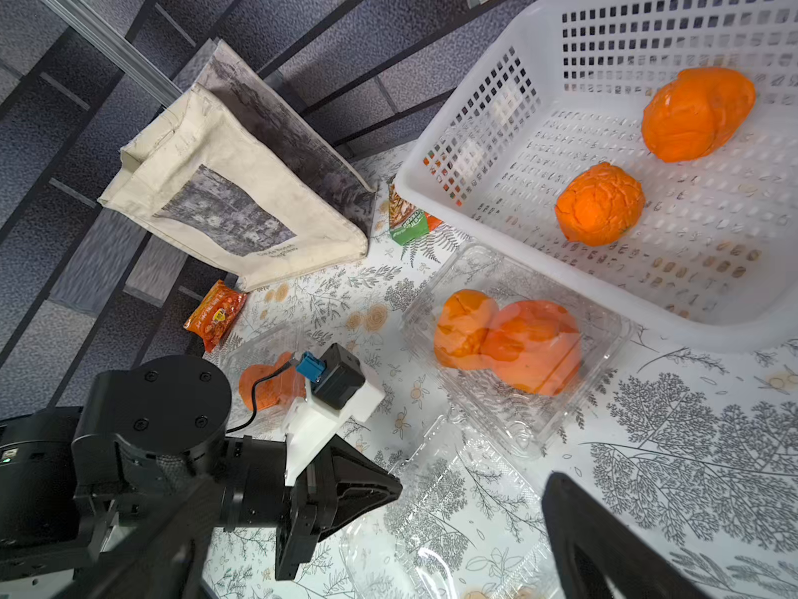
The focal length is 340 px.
Prompt: I'm aiming for the filled container seen at column 521, row 438: left or right from here?
Response: right

Prompt: At what distance from the camera does the filled container seen at column 521, row 438 appear? Roughly is fine.
Response: 0.30 m

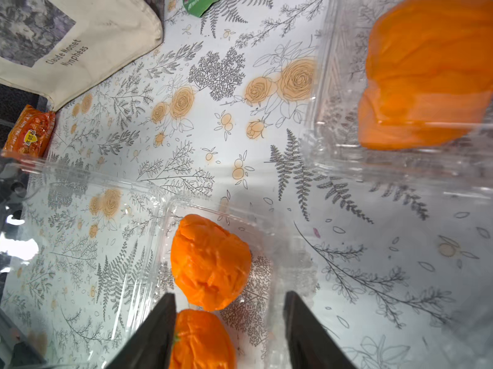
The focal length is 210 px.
Prompt: I'm aiming for the cloth bag seen at column 108, row 48: left or right from here?
Response: left

Prompt: At what distance from the camera does the cloth bag seen at column 108, row 48 appear? Roughly is fine.
Response: 0.34 m

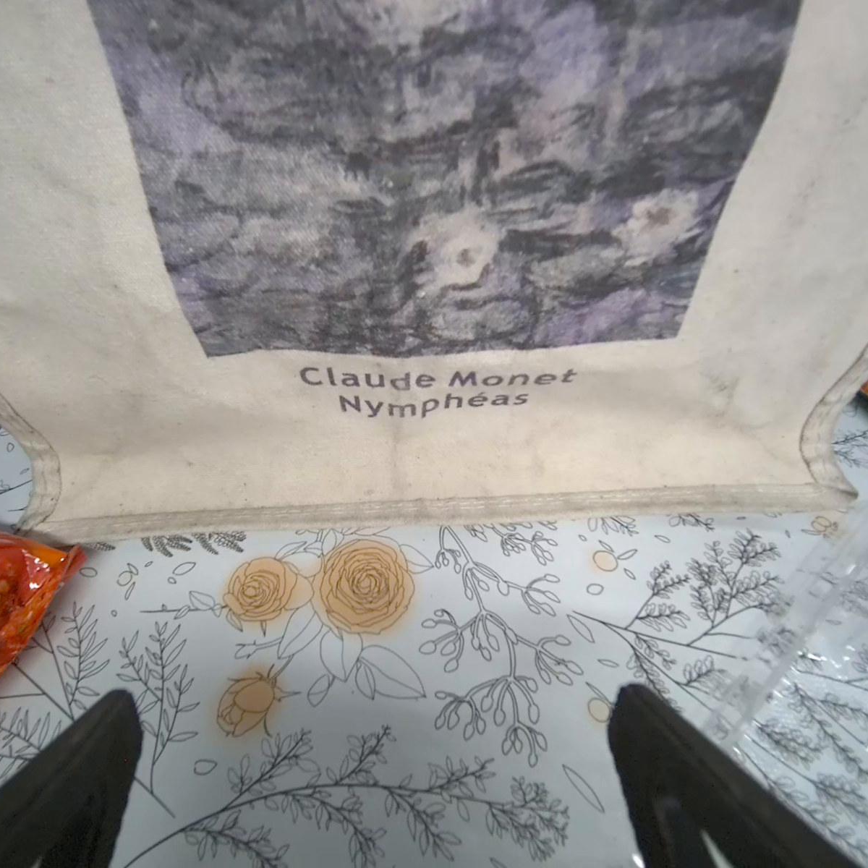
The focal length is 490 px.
Prompt: I'm aiming for the tote bag seen at column 420, row 420: left or right from here?
Response: right

Prompt: At what distance from the camera does the tote bag seen at column 420, row 420 appear? Roughly is fine.
Response: 0.20 m

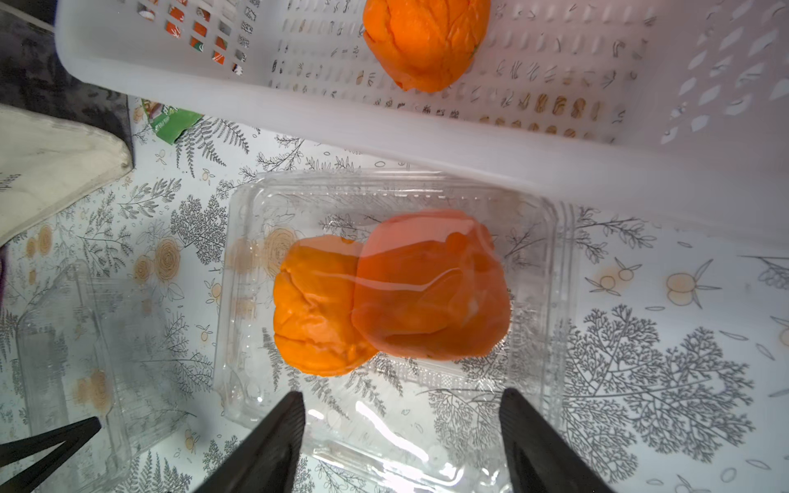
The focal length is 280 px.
Prompt: I'm aiming for the lidded container seen at column 535, row 255: left or right from here?
Response: right

Prompt: At what distance from the camera does the lidded container seen at column 535, row 255 appear? Roughly is fine.
Response: 0.16 m

